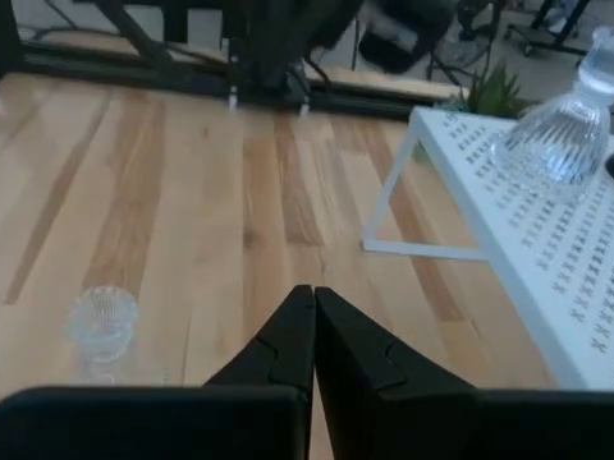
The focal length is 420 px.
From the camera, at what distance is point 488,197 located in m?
0.265

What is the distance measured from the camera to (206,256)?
1.246ft

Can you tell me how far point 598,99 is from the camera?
26.1 centimetres

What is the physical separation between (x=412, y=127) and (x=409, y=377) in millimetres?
308

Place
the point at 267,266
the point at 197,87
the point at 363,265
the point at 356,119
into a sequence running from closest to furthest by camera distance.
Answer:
the point at 267,266
the point at 363,265
the point at 197,87
the point at 356,119

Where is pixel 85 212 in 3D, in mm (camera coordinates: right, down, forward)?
(-213, -17, 382)

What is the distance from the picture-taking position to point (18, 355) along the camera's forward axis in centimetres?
27.4

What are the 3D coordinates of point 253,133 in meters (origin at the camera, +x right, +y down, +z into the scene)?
(-0.072, -0.129, 0.553)

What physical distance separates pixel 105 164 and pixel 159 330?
223mm

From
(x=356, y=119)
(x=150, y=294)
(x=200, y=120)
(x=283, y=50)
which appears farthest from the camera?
(x=356, y=119)

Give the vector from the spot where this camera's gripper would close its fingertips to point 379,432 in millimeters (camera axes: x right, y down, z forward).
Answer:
(8, 9, -52)

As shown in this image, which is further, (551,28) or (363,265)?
(551,28)

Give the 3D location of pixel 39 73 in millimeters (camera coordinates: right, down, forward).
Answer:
(-369, -216, 543)

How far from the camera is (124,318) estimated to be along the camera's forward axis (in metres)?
0.223

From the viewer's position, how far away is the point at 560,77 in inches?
142.43

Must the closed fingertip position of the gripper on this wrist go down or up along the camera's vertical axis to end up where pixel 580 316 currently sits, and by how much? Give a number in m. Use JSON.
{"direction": "down", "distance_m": 0.022}

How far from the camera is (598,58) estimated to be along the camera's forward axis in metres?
0.254

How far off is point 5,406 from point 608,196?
0.356 metres

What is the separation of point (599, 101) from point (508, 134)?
0.058m

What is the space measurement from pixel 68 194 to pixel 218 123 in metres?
0.225

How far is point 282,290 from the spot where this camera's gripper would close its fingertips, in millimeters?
266

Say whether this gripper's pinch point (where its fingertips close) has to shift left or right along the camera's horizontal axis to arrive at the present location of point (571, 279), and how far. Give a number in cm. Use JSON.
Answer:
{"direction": "right", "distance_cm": 13.3}

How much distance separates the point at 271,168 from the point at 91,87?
285 mm

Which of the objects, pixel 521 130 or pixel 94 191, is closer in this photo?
pixel 521 130

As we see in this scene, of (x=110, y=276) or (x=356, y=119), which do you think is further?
(x=356, y=119)

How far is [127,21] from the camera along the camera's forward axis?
0.518m

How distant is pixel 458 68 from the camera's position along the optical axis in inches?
129.17
